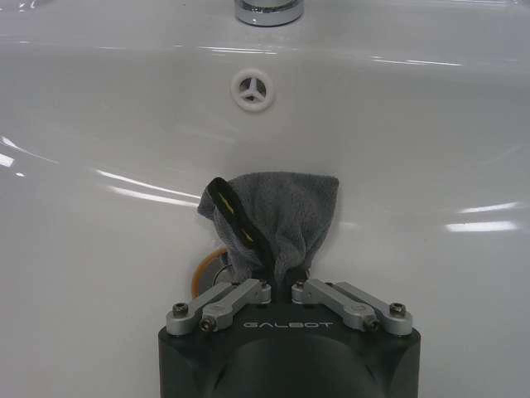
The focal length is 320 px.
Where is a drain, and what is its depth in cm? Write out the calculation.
Location: (252, 91)
Endpoints: (252, 69), (252, 111)
Apparent size = 111 - 69 = 42 px
Actual size ~ 2.7 cm
Depth = focal length * actual size / apparent size = 320 * 2.7 / 42 = 20.6 cm
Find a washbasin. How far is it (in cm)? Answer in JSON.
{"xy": [398, 97], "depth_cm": 19.8}
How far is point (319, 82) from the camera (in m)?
0.20
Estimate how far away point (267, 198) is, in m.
0.21
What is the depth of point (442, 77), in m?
0.19
